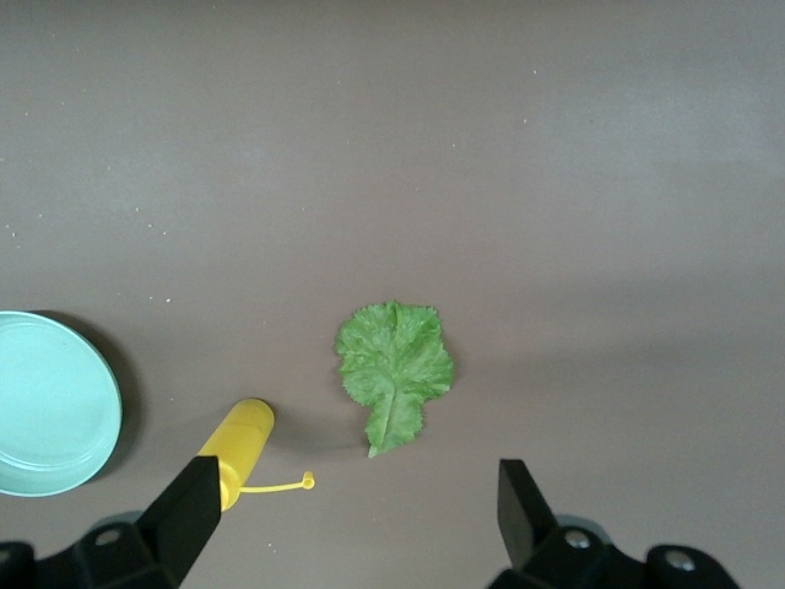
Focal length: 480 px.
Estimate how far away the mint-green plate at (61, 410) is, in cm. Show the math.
Physical size: about 17.9 cm
Edges: (60, 324), (60, 492)
Size in pixels = 492 - 324 = 168 px
Distance = focal length * physical size / size in pixels = 480 * 17.9 / 168 = 51.1 cm
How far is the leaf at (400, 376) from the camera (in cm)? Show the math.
Physical size: about 14.3 cm
Edges: (374, 305), (420, 429)
Size in pixels = sqrt((420 - 374)^2 + (429 - 305)^2) = 132 px
Distance = focal length * physical size / size in pixels = 480 * 14.3 / 132 = 52.0 cm
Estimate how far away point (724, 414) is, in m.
0.515
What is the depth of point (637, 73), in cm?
45.6
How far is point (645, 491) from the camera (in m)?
0.530
